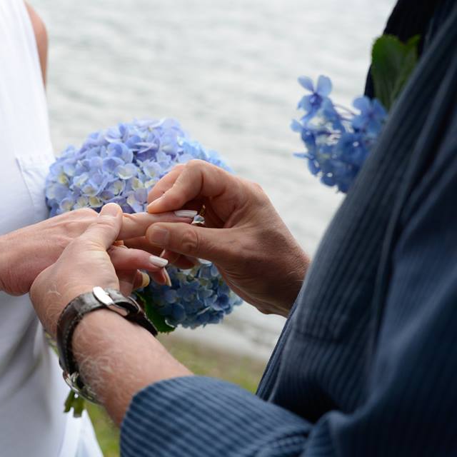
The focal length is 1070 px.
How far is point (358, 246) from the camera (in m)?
0.704
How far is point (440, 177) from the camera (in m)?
0.660
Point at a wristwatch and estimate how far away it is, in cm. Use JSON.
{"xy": [75, 318], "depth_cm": 80.9}
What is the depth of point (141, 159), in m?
1.073
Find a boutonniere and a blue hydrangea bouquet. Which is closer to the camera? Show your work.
Boutonniere: at (355, 123), depth ≈ 74.5 cm
Blue hydrangea bouquet: at (128, 188), depth ≈ 105.7 cm
Depths: 74.5 < 105.7
Closer to the camera: boutonniere
